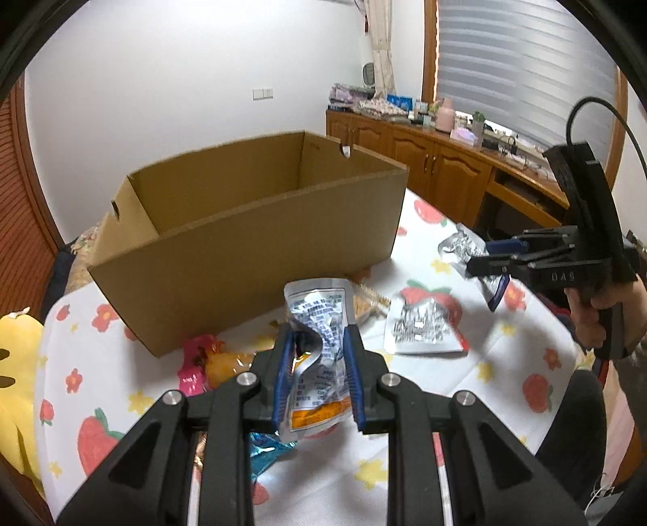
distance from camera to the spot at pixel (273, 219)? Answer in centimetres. The depth is 18.2 centimetres.
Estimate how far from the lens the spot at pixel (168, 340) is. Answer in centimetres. The depth is 19.4 centimetres.
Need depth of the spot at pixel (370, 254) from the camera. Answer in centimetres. Roughly 28.7 centimetres.
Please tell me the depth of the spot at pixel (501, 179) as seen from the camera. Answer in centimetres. It's roughly 100.3 centimetres from the lens.
